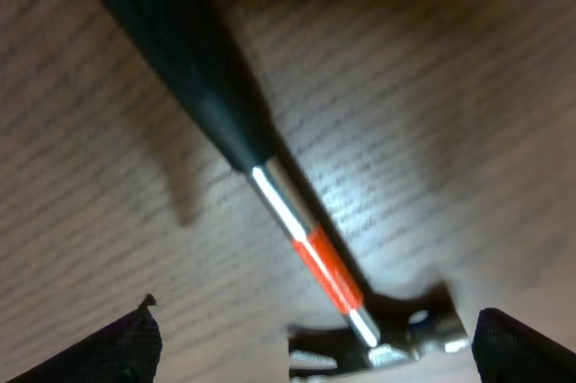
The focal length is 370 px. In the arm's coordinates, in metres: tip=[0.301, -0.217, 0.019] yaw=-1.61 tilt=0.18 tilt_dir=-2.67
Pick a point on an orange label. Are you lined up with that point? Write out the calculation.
Orange label: pixel (318, 254)
Going straight down, the gripper lands at: (306, 276)
Offset right in the image ≈ 0.003 m
Offset up in the image ≈ 0.009 m
Image right, in the arm's axes = (cos(yaw), sin(yaw)) = (cos(-1.61), sin(-1.61)) = (-0.039, -0.999)
Image up, in the arm's axes = (-sin(yaw), cos(yaw)) = (0.999, -0.039)
Move = offset right × image right + offset up × image up = 0.003 × (-0.039, -0.999) + 0.009 × (0.999, -0.039) = (0.009, -0.003) m
Goal = tip + move = (0.301, -0.217) + (0.009, -0.003) = (0.310, -0.220) m
Length of the move = √(0.009² + (-0.003)²) = 0.009 m
Lined up (within 0.02 m)? 0.009 < 0.02, so yes
